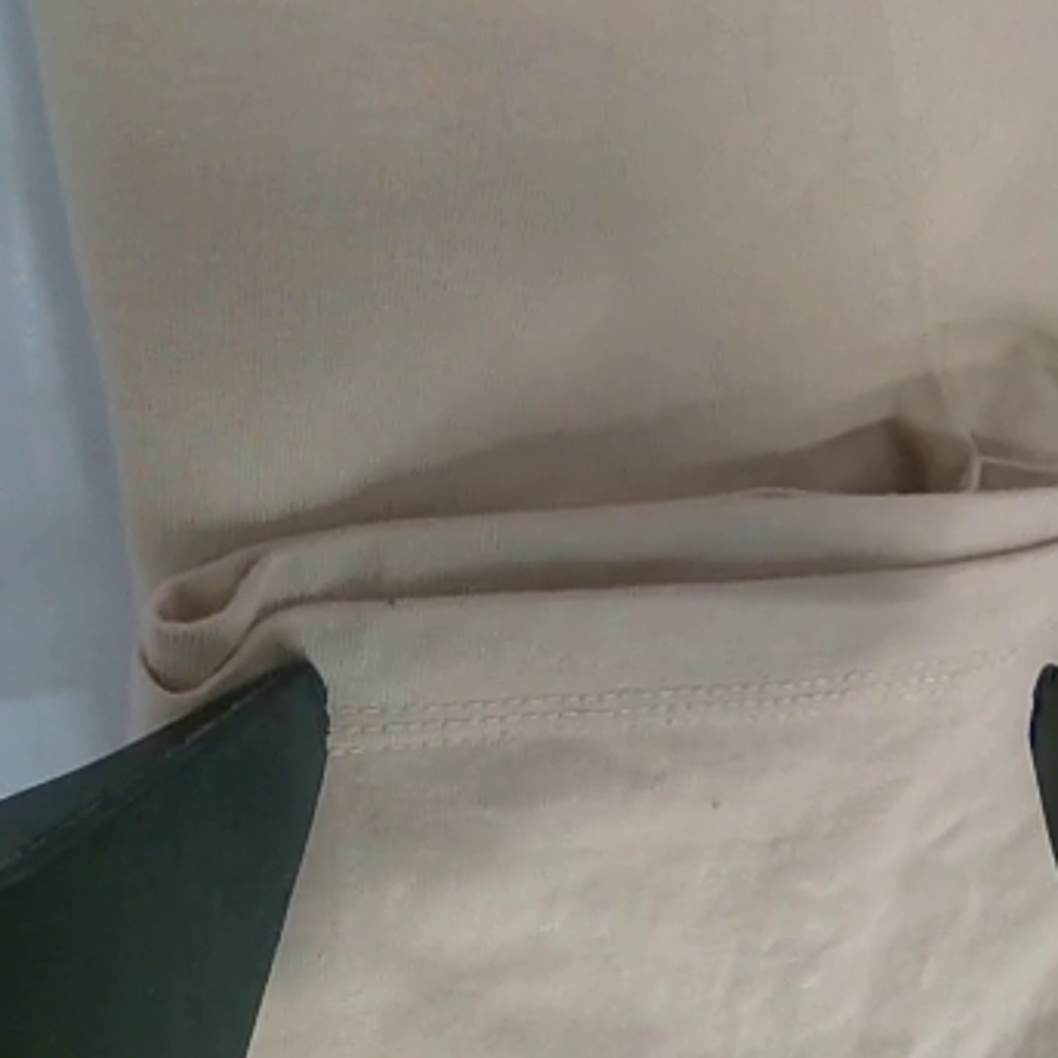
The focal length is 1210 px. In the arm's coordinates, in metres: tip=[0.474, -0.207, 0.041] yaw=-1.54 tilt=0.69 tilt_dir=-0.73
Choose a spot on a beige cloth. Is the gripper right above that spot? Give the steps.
Beige cloth: at (707, 260)
Where the gripper would land: (622, 652)
Error right in the image ≈ 0.016 m
Error up in the image ≈ 0.049 m
Image right, in the arm's axes = (cos(yaw), sin(yaw)) = (cos(-1.54), sin(-1.54)) = (0.031, -1.000)
Image up, in the arm's axes = (-sin(yaw), cos(yaw)) = (1.000, 0.031)
Move = error right * image right + error up * image up = 0.016 * (0.031, -1.000) + 0.049 * (1.000, 0.031) = (0.049, -0.014) m
New position = tip + move = (0.474, -0.207) + (0.049, -0.014) = (0.523, -0.221) m
Length of the move = sqrt(0.049^2 + (-0.014)^2) = 0.051 m
Lined up (within 0.02 m)? 0.051 >= 0.02, so no
